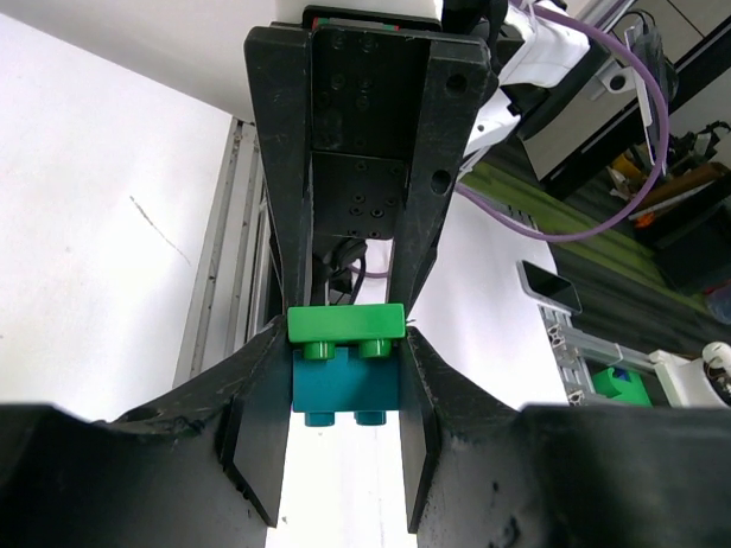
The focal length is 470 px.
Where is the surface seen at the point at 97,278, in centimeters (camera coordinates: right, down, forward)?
(-25.0, 0.4, 43.3)

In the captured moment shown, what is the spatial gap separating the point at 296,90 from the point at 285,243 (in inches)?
2.11

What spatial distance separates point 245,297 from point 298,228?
36.8cm

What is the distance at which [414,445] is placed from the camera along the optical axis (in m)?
0.096

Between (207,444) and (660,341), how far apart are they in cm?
375.6

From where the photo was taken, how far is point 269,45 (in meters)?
0.150

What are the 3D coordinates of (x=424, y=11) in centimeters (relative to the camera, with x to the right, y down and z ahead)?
(2.1, -9.3, 16.5)

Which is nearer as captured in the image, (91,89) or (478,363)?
(91,89)

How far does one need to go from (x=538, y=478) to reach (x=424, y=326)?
60.5 cm

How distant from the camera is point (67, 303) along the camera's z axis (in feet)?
1.329

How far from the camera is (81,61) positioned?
56.9 centimetres

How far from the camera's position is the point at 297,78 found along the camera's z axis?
15.6 cm

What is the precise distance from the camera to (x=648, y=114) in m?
0.581

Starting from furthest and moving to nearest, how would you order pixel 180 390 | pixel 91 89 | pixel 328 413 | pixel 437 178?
pixel 91 89 → pixel 437 178 → pixel 328 413 → pixel 180 390

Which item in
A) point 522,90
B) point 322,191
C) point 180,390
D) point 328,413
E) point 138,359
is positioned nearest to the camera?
point 180,390

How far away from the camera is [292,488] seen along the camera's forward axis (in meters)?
0.415

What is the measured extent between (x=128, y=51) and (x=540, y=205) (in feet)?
10.269

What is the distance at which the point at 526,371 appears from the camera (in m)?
0.703

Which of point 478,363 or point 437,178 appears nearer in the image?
point 437,178

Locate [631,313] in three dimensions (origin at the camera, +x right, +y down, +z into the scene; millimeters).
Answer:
(1832, 274, 3175)

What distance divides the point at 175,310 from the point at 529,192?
327.1 cm

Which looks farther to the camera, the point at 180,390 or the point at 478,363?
the point at 478,363

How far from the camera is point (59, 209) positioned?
0.450 m
